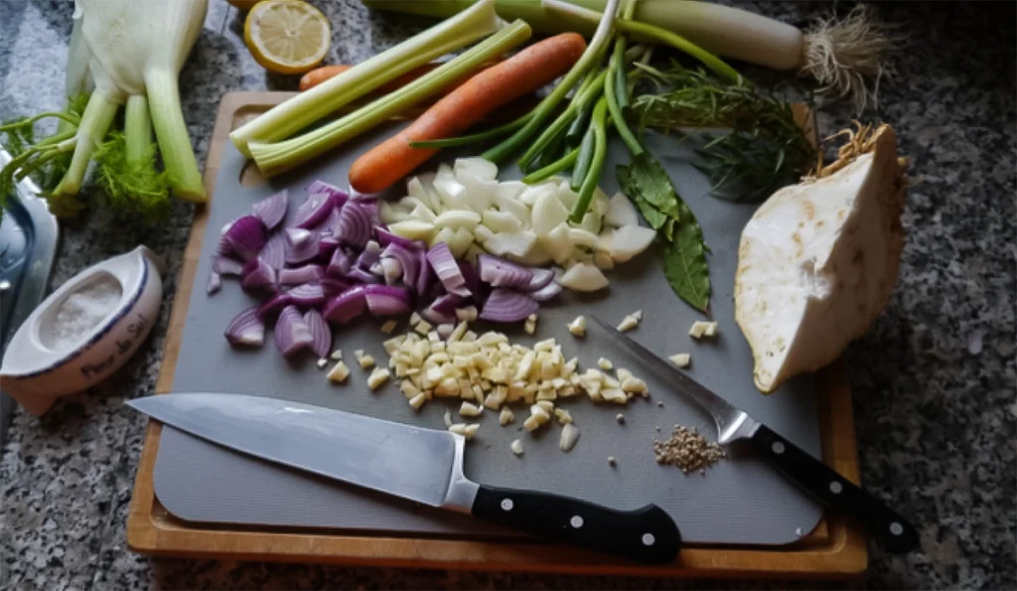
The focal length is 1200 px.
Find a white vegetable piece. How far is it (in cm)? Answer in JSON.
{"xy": [821, 261], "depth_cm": 70.4}
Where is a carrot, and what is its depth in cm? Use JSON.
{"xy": [466, 110], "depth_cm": 82.7}
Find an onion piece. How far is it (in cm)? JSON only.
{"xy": [508, 306], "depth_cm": 76.5}
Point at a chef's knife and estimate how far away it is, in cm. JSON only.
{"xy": [408, 467], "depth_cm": 70.0}
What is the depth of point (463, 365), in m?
0.736
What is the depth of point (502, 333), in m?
0.766
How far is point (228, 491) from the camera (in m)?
0.712
